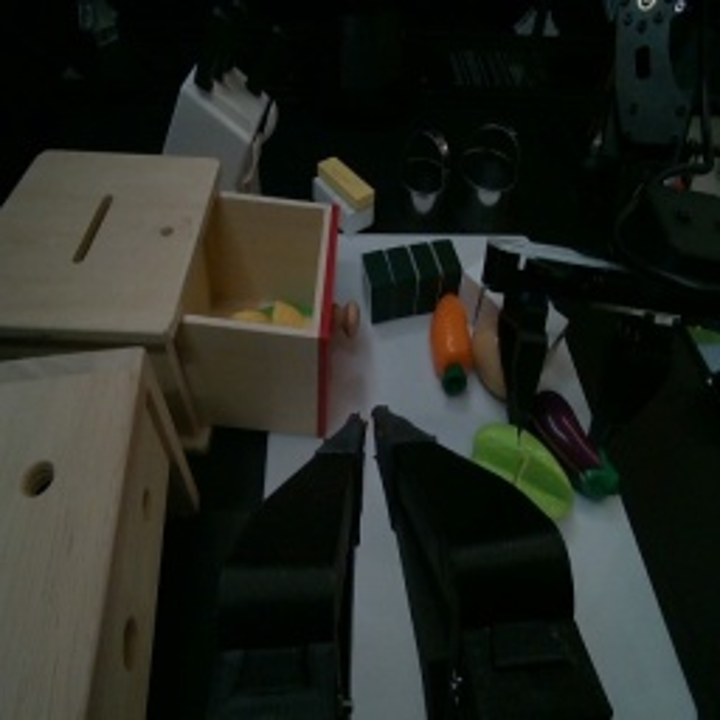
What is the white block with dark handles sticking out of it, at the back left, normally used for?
It looks like a knife block, which is normally used for storing kitchen knives.
What depth would a depth sensor at the camera report for point x=198, y=651, in centimetres? Leave out the unit.
27
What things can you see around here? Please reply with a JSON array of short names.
["wooden cabinet with drawer", "wooden block with round holes", "knife block", "yellow and white block", "dark green segmented block", "toy carrot", "toy eggplant", "light green toy vegetable", "brown rounded toy", "two round metal-rimmed objects", "white sheet", "black gripper fingers"]
Which object lies further away from the lens, the wooden box at x=240, y=282 or point x=254, y=580?
wooden box at x=240, y=282
Where along the depth axis is point x=451, y=364, counting from the camera, in centimetres? Leave out the unit.
37
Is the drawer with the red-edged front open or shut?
Open
